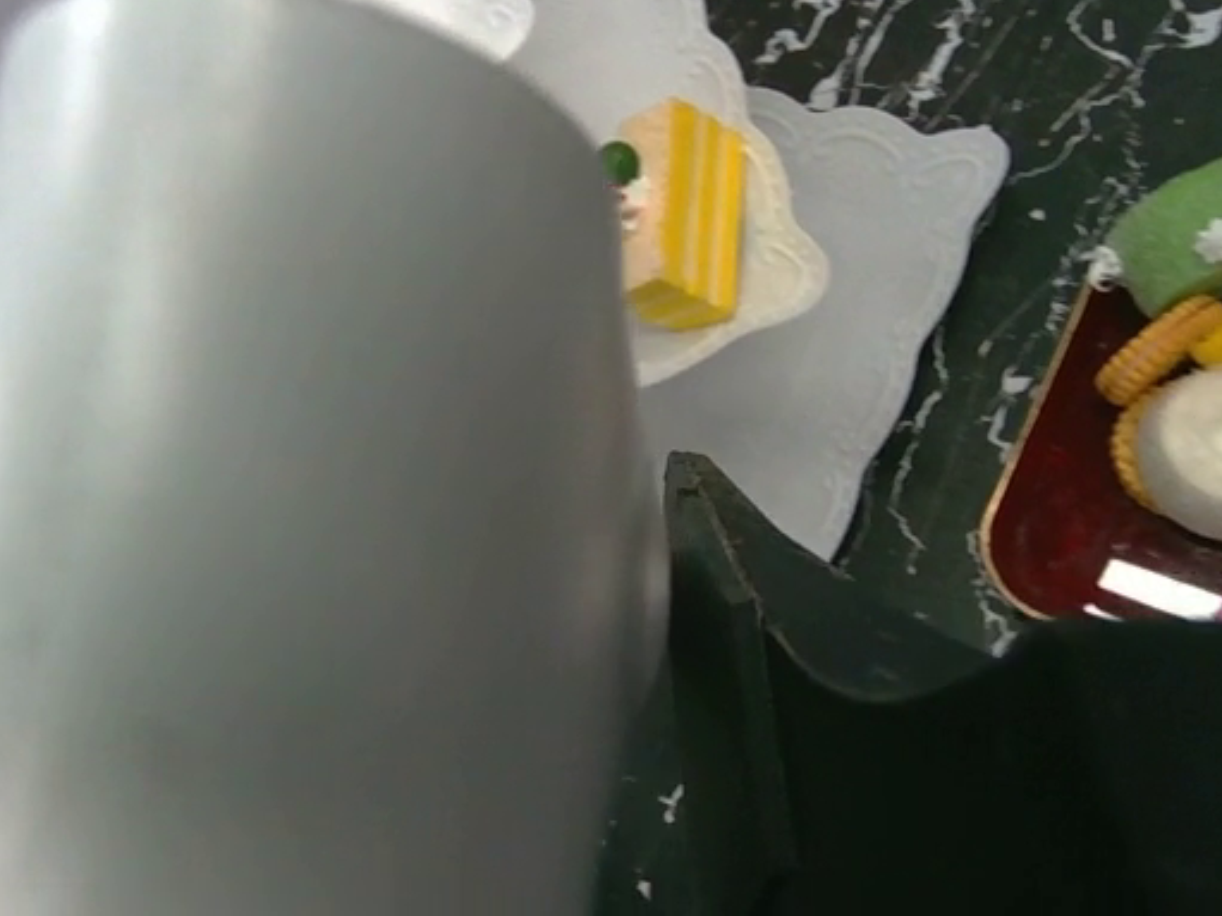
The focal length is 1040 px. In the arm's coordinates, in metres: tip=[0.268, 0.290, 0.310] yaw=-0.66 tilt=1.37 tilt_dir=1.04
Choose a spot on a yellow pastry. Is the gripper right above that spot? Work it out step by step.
Yellow pastry: pixel (677, 151)
Where the gripper would land: (969, 702)
Error right in the image ≈ -0.027 m
Error up in the image ≈ 0.146 m
Image right, in the arm's axes = (cos(yaw), sin(yaw)) = (cos(-0.66), sin(-0.66)) = (0.790, -0.613)
Image up, in the arm's axes = (-sin(yaw), cos(yaw)) = (0.613, 0.790)
Move = error right × image right + error up × image up = -0.027 × (0.790, -0.613) + 0.146 × (0.613, 0.790) = (0.068, 0.132) m
Target = tip + move = (0.268, 0.290) + (0.068, 0.132) = (0.336, 0.422) m
Distance to move = √(0.068² + 0.132²) = 0.148 m
Lined up (within 0.02 m)? 0.148 ≥ 0.02, so no
